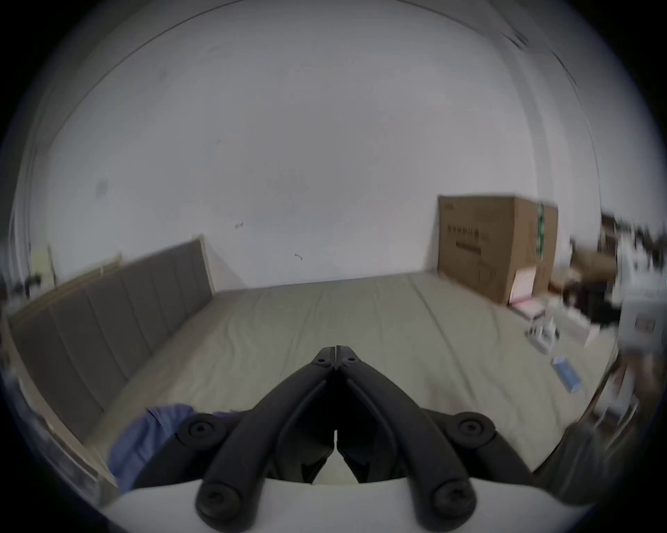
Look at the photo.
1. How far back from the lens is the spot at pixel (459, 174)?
about 107.5 centimetres
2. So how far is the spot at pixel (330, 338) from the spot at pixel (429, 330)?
about 37.1 centimetres
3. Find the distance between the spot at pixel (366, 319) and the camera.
about 74.6 centimetres
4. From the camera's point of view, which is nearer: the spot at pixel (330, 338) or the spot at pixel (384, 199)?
the spot at pixel (330, 338)
